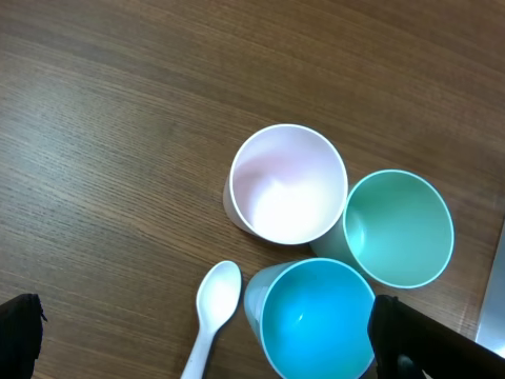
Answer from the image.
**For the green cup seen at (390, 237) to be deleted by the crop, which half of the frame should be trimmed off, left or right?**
Right.

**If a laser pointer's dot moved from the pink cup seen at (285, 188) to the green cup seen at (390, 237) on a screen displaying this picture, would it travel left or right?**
Right.

